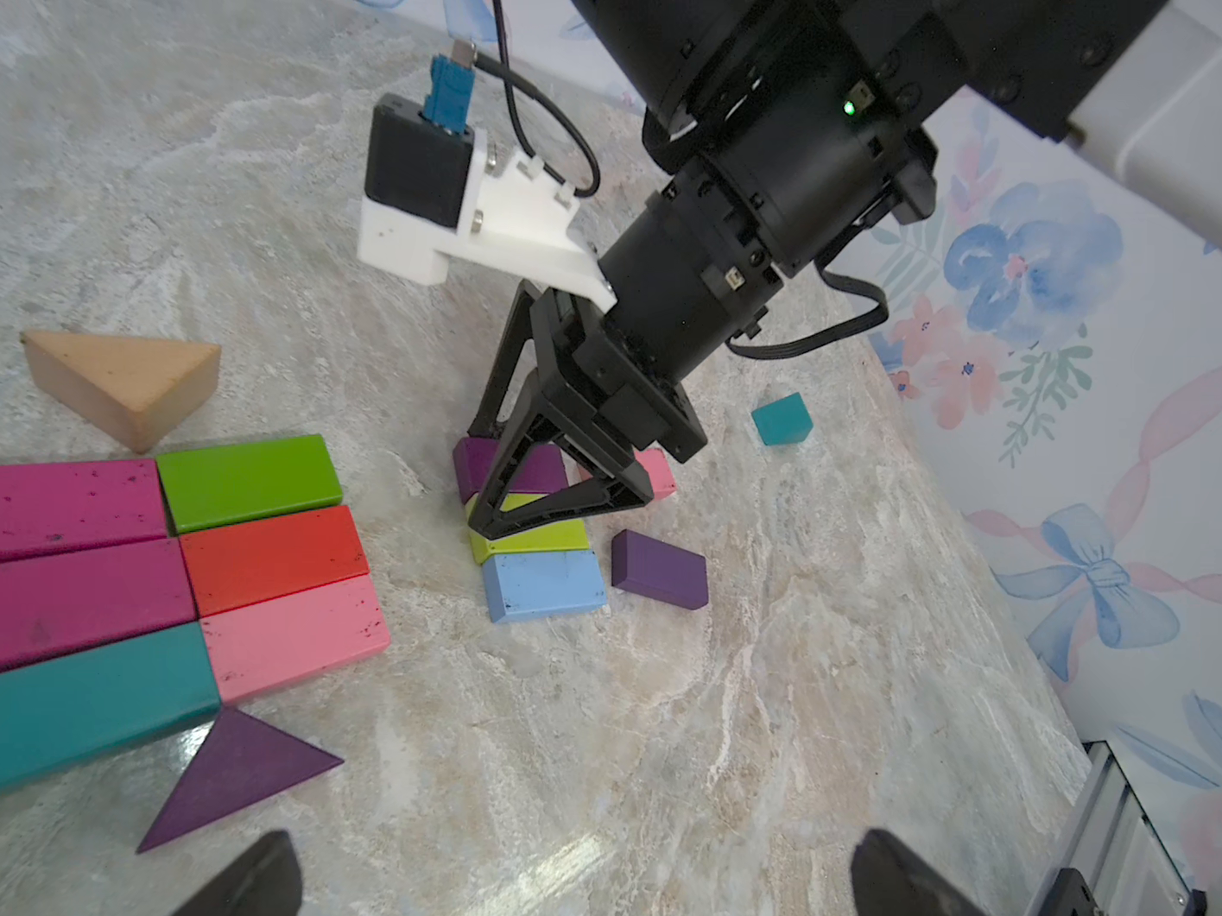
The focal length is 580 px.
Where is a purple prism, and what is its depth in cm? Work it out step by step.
Location: (234, 777)
Edge pixels: (208, 733), (242, 809)
Span in pixels = √((242 − 208)² + (809 − 733)²) = 83 px
Actual span ≈ 2.4 cm
Depth = focal length × actual span / span in pixels = 580 × 2.4 / 83 = 16.8 cm
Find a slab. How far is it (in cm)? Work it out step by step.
Location: (60, 608)
Edge pixels: (54, 555), (75, 651)
Span in pixels = √((75 − 54)² + (651 − 555)²) = 98 px
Actual span ≈ 3.0 cm
Depth = focal length × actual span / span in pixels = 580 × 3.0 / 98 = 17.8 cm
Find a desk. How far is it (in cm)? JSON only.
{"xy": [570, 759], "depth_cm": 27.1}
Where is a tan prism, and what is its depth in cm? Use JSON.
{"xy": [123, 382], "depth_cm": 20.1}
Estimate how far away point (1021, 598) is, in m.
0.633
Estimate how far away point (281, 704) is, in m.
0.216
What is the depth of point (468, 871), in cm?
22.9
